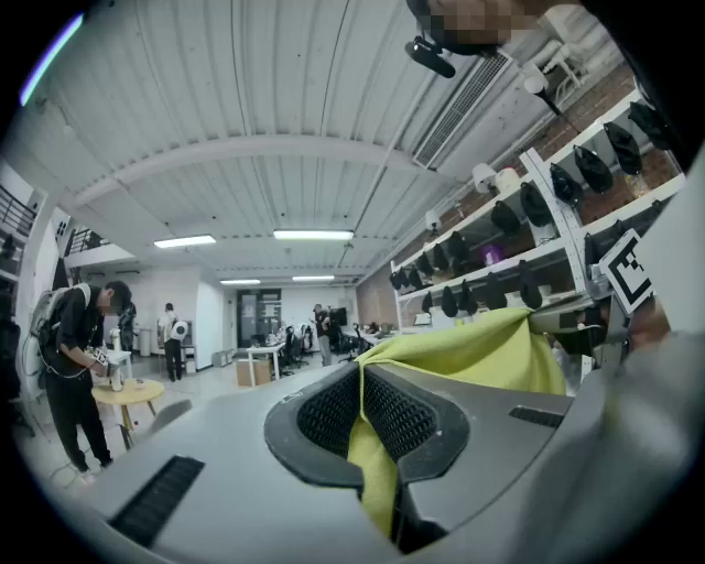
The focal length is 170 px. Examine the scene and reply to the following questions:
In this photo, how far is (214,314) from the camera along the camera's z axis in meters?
4.027

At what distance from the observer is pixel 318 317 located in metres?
3.861

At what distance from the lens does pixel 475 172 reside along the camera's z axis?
1.037 m

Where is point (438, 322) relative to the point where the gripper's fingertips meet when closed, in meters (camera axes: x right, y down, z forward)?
(0.751, 0.340, 1.338)

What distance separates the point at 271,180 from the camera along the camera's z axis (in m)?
1.734

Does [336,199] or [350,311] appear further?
[350,311]

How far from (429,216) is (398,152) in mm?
778

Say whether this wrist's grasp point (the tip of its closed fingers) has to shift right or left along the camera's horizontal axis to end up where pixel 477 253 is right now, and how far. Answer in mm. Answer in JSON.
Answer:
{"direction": "right", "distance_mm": 1336}

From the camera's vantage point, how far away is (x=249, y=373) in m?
2.616

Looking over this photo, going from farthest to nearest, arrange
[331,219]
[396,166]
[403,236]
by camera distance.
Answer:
1. [403,236]
2. [331,219]
3. [396,166]

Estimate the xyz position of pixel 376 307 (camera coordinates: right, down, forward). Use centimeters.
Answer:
(52.8, 79.6, 473.2)

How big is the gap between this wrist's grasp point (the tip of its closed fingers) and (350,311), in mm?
5720

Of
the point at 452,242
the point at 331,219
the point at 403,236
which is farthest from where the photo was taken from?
the point at 403,236

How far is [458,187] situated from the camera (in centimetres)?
171.5

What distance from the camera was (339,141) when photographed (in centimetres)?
133.1

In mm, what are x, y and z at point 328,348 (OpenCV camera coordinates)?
(-694, 1638, 3785)

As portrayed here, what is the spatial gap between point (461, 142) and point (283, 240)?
323.2 centimetres

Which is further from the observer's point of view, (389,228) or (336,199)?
(389,228)

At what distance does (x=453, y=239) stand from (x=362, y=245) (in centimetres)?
254.6

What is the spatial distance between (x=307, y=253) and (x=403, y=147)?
10.361 feet

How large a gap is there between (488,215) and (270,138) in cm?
196.6

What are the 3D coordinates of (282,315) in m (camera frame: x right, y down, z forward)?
(-2.526, 1.188, 5.249)

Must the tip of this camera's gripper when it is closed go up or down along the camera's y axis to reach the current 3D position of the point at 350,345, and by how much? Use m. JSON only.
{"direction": "down", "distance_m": 1.706}

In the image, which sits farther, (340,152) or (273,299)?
(273,299)

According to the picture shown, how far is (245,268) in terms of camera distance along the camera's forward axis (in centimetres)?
436.4

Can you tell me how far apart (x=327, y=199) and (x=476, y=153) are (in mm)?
1911

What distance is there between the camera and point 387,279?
4.056 meters
